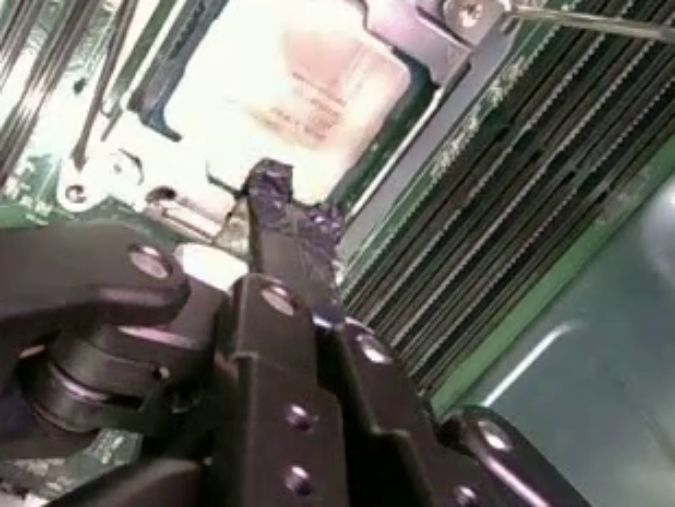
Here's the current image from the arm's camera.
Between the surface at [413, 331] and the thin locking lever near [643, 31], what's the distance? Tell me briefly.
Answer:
Around 10.0 centimetres, point to point.
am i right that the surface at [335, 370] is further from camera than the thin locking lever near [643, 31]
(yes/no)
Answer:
No.
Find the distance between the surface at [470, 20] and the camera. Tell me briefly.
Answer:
19.1 centimetres.
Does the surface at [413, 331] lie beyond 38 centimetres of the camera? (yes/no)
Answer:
No.
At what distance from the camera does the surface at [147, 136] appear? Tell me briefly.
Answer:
Roughly 19.1 centimetres from the viewpoint.
